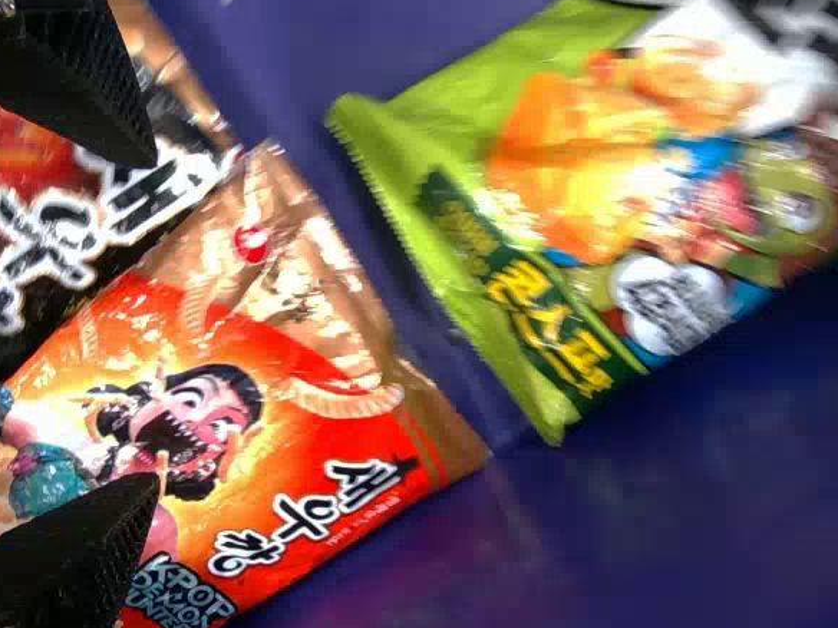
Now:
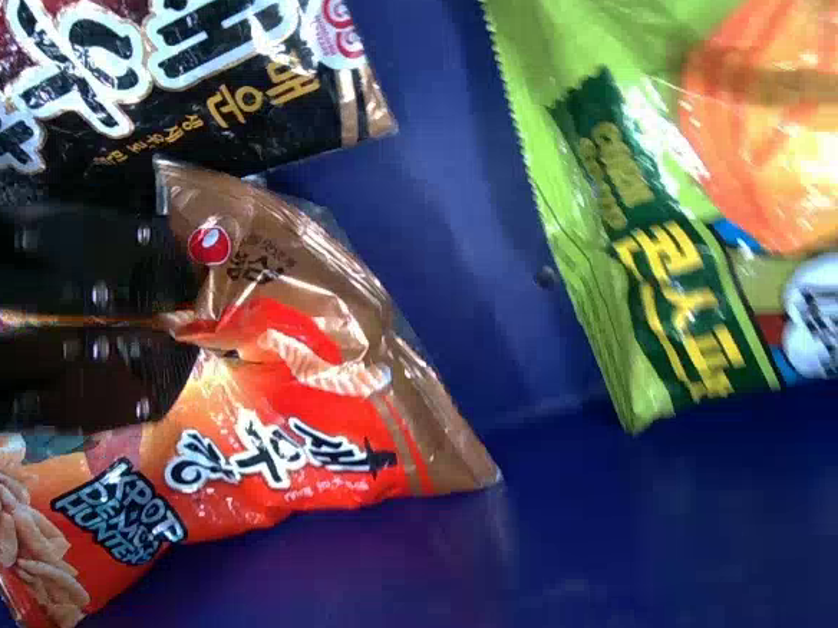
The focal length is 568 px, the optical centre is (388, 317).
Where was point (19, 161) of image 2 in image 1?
[1, 324]
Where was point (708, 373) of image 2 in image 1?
[587, 371]
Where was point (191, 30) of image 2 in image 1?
[133, 198]
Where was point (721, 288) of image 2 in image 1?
[569, 299]
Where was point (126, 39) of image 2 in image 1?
[85, 212]
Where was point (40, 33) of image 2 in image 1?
[17, 220]
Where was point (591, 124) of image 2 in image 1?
[439, 203]
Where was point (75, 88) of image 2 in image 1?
[47, 255]
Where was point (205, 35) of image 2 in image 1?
[145, 200]
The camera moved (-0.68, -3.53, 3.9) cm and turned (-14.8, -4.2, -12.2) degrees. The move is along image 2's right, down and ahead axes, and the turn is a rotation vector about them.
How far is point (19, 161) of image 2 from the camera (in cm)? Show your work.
Same point in image 1: (1, 324)
Lens distortion: small
With the camera's turn undone = (1, 324) rotated by (14.8, 4.2, 12.2) degrees = (65, 99)
Parallax in y = 99 - 161 = -62 px
Pixels from centre = 99 - 317 = -218 px
Depth = (focal length * move down - pixels from centre * move ahead) / parallax = (568 * (-3.53) - (-218) * 3.9) / (-62) = (-2005.04 - (-850.2)) / (-62) = -1154.84 / (-62) = 18.6 cm
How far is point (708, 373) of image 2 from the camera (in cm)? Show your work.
Same point in image 1: (587, 371)
Lens distortion: small
With the camera's turn undone = (587, 371) rotated by (14.8, 4.2, 12.2) degrees = (634, 271)
Parallax in y = 271 - 373 = -102 px
Pixels from centre = 271 - 317 = -46 px
Depth = (focal length * move down - pixels from centre * move ahead) / parallax = (568 * (-3.53) - (-46) * 3.9) / (-102) = (-2005.04 - (-179.4)) / (-102) = -1825.64 / (-102) = 17.9 cm
